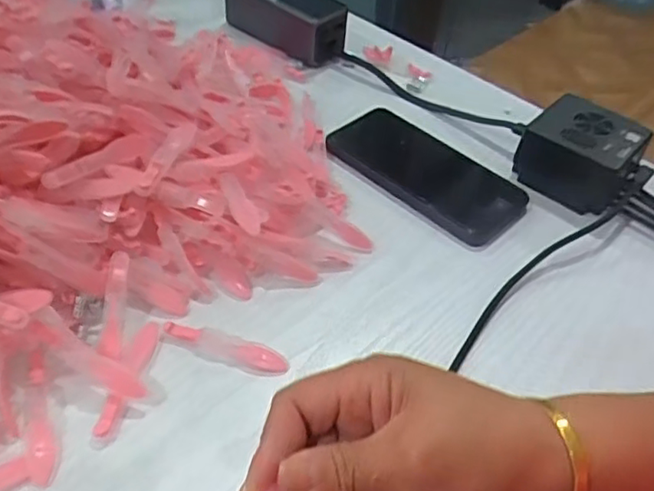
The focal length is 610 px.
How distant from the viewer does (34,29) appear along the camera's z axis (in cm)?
43.2

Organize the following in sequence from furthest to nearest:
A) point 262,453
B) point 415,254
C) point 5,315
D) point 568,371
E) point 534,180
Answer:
point 534,180 → point 415,254 → point 568,371 → point 5,315 → point 262,453

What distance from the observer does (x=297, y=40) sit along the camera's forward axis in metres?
0.604

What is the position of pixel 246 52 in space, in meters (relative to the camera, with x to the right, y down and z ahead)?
(-0.074, -0.177, 0.561)

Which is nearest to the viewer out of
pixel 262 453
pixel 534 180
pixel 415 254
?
pixel 262 453

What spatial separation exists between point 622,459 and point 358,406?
0.341 ft

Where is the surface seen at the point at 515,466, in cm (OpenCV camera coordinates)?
(6.7, 7.9, 21.8)

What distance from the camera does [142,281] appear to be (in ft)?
1.271

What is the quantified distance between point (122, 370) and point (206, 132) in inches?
8.00

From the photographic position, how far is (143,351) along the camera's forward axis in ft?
1.196

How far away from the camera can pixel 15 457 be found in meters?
0.314

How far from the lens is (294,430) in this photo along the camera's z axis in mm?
235

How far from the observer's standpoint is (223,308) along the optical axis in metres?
0.393

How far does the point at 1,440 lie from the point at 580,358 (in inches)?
13.03

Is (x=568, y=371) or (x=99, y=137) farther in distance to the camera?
(x=99, y=137)

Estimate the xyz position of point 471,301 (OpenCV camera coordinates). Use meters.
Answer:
(0.096, 0.037, 0.404)

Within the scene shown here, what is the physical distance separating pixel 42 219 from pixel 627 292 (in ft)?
1.268

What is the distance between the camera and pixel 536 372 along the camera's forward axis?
36.8 centimetres

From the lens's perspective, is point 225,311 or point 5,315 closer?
point 5,315

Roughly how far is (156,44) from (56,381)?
11.84 inches

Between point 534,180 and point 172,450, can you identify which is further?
point 534,180

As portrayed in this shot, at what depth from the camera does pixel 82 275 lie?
0.363 m

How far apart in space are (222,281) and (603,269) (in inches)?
10.68
